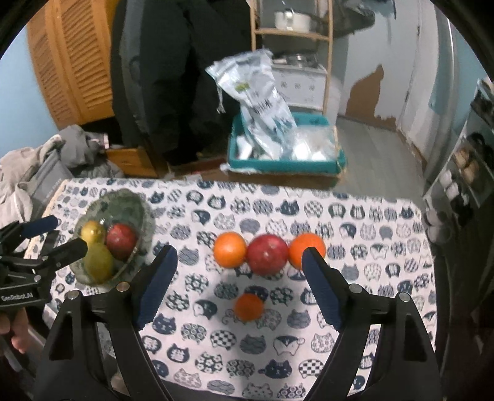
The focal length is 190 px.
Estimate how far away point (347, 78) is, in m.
1.104
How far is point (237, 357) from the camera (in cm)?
21.4
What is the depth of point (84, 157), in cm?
69.8
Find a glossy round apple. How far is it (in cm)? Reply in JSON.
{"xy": [267, 254], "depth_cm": 27.8}
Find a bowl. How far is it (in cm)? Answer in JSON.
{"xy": [123, 197], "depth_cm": 43.3}
